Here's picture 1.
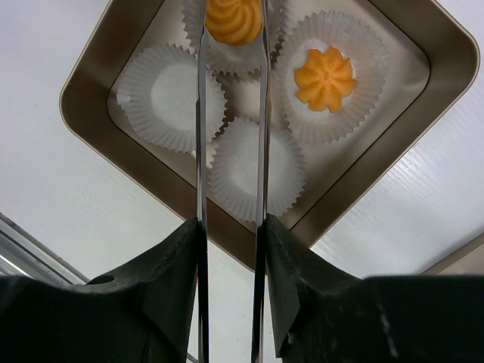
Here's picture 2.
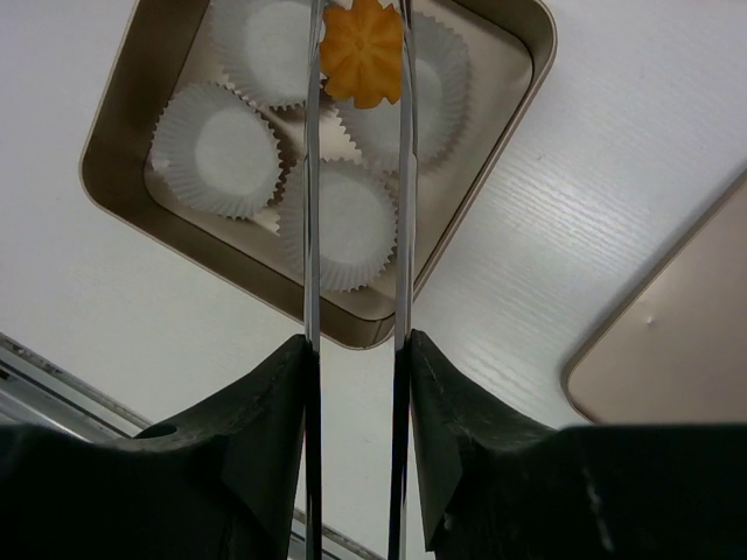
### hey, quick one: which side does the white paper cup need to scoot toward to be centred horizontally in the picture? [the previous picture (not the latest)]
Left.

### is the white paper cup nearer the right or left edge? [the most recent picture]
Left.

